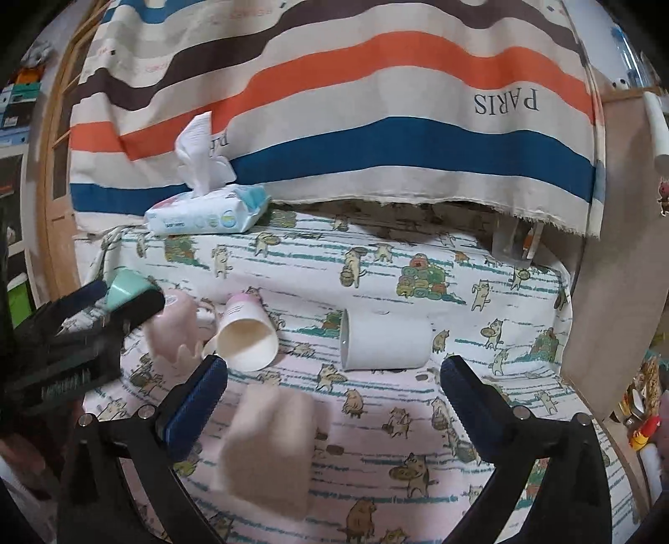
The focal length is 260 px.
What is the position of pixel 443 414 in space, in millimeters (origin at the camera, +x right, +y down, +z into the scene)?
(124, 150, 247)

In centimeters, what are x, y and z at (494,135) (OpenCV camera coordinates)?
(23.5, -21.6, 27.7)

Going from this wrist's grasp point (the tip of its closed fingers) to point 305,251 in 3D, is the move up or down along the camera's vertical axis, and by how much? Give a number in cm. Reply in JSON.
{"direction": "up", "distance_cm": 8.0}

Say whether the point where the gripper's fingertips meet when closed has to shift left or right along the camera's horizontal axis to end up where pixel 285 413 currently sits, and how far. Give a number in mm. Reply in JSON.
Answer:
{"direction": "left", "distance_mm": 40}

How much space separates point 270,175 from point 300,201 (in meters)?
0.068

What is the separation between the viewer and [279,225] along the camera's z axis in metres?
0.434

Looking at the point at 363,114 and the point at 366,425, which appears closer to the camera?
the point at 366,425

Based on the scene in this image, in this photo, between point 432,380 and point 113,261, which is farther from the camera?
point 113,261

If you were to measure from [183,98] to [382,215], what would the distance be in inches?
17.09

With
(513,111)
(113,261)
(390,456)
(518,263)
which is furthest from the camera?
(113,261)

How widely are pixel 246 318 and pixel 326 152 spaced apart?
25.9 centimetres

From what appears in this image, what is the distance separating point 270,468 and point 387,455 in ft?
0.396

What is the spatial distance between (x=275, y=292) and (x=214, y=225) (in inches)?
5.45

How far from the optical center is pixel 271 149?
36.8 cm

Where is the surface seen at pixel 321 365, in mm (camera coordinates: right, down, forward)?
(-17, 112, 333)

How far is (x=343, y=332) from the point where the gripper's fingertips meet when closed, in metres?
0.238

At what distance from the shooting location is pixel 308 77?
0.956 ft

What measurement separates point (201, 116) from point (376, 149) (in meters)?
0.269

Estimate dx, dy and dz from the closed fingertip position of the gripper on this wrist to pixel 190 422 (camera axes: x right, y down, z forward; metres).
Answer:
(-0.049, 0.010, -0.063)

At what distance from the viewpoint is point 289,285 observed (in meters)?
0.360

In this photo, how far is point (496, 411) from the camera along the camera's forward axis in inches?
2.40

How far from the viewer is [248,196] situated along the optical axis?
1.234ft

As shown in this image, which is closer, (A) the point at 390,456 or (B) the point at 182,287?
(A) the point at 390,456

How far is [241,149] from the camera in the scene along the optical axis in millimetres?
382

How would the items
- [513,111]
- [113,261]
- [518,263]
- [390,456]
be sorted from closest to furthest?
[390,456] → [513,111] → [518,263] → [113,261]

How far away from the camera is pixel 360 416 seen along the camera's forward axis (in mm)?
253

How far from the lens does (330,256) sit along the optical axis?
1.147ft
